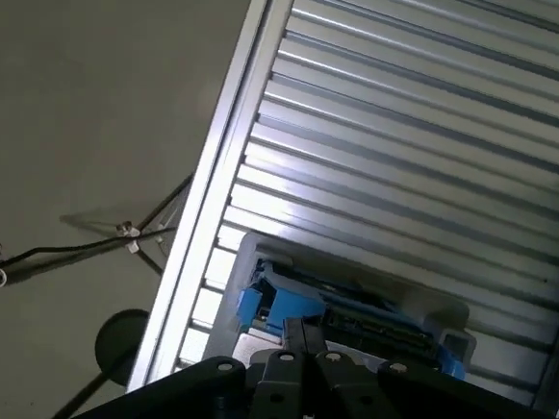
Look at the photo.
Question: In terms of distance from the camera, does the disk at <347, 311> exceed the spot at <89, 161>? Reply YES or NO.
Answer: NO

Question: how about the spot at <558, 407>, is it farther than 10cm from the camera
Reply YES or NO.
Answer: YES

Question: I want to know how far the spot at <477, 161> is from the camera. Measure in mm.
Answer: 354mm

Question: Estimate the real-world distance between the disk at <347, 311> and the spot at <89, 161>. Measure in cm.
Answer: 112.6cm

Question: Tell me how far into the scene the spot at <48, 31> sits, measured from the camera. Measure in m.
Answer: 1.154m

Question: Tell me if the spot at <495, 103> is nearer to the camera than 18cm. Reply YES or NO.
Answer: NO

